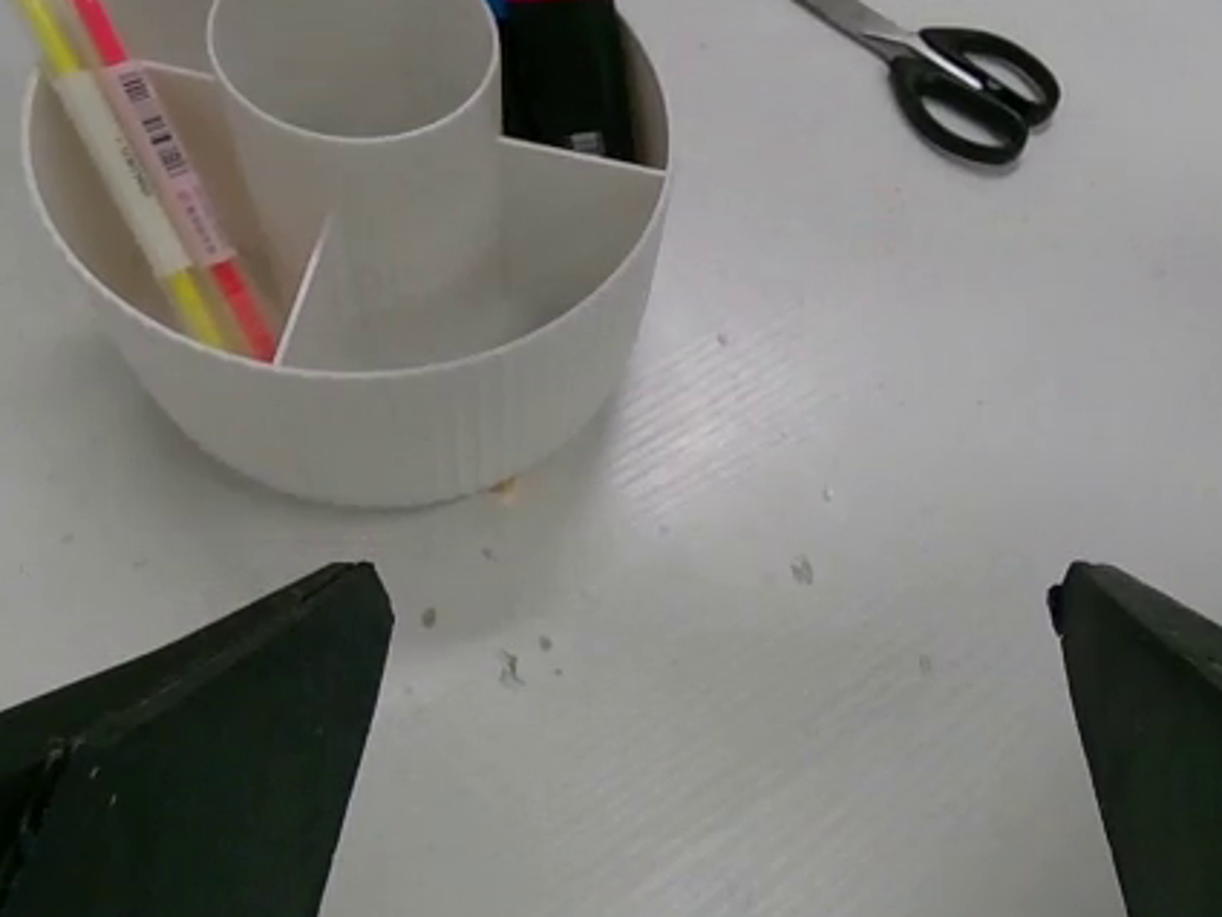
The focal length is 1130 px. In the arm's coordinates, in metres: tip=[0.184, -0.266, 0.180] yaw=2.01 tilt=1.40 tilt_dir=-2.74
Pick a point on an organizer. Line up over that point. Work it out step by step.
Organizer: at (318, 425)
Going straight down, the gripper lands at: (620, 833)
Error right in the picture ≈ -0.078 m
Error up in the picture ≈ 0.072 m
Picture right, in the arm's axes = (cos(yaw), sin(yaw)) = (cos(2.01), sin(2.01)) = (-0.425, 0.905)
Picture up, in the arm's axes = (-sin(yaw), cos(yaw)) = (-0.905, -0.425)
Move = error right × picture right + error up × picture up = -0.078 × (-0.425, 0.905) + 0.072 × (-0.905, -0.425) = (-0.032, -0.101) m
Goal = tip + move = (0.184, -0.266) + (-0.032, -0.101) = (0.152, -0.367) m
Length of the move = √((-0.032)² + (-0.101)²) = 0.106 m
Lined up before moving (within 0.02 m)? 0.106 ≥ 0.02, so no
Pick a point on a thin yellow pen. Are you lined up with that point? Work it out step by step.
Thin yellow pen: at (76, 87)
Going straight down, the gripper lands at: (620, 833)
Error right in the picture ≈ -0.138 m
Error up in the picture ≈ 0.138 m
Picture right, in the arm's axes = (cos(yaw), sin(yaw)) = (cos(2.01), sin(2.01)) = (-0.425, 0.905)
Picture up, in the arm's axes = (-sin(yaw), cos(yaw)) = (-0.905, -0.425)
Move = error right × picture right + error up × picture up = -0.138 × (-0.425, 0.905) + 0.138 × (-0.905, -0.425) = (-0.066, -0.184) m
Goal = tip + move = (0.184, -0.266) + (-0.066, -0.184) = (0.118, -0.450) m
Length of the move = √((-0.066)² + (-0.184)²) = 0.195 m
Lined up (within 0.02 m)? 0.195 ≥ 0.02, so no
